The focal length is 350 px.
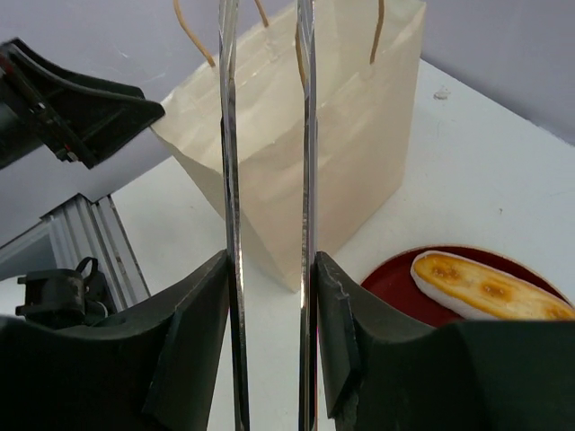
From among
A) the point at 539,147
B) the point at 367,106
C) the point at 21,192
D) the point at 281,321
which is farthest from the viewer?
the point at 21,192

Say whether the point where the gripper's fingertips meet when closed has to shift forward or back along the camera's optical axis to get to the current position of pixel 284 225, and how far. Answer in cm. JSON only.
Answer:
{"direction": "forward", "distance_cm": 23.4}

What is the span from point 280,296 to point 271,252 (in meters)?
0.16

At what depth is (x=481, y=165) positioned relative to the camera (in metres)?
0.57

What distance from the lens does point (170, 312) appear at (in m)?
0.08

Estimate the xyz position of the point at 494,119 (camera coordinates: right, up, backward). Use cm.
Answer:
(36.4, 17.8, -61.4)

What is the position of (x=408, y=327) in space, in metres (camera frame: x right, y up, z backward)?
(0.025, -0.022, -0.072)

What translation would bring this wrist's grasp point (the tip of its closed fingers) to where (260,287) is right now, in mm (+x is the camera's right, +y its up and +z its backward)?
(-36, -90, -409)

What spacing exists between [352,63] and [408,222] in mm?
253

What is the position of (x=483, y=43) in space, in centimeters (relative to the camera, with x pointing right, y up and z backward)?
(33.6, 30.4, -59.6)

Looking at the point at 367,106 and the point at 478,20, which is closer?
the point at 367,106

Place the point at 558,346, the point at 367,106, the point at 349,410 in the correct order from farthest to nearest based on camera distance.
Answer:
the point at 367,106 > the point at 349,410 > the point at 558,346

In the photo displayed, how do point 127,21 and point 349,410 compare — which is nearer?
point 349,410

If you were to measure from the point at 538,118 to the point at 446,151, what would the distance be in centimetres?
15.9

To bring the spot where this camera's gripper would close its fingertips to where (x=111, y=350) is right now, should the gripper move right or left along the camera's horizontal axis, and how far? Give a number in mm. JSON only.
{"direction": "left", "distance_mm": 18}

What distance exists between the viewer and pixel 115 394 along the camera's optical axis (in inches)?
2.20

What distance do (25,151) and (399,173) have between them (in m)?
0.48

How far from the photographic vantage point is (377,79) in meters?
0.34

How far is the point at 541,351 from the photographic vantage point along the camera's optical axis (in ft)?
0.11

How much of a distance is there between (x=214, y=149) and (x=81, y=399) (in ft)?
1.25

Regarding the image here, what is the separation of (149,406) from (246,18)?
2.502ft

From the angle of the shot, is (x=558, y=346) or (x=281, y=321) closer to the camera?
(x=558, y=346)

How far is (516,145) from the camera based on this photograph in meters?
0.58

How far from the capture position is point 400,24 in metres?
0.36

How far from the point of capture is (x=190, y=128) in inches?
14.76

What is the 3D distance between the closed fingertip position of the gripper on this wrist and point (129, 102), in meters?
0.24

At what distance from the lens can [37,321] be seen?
458 millimetres
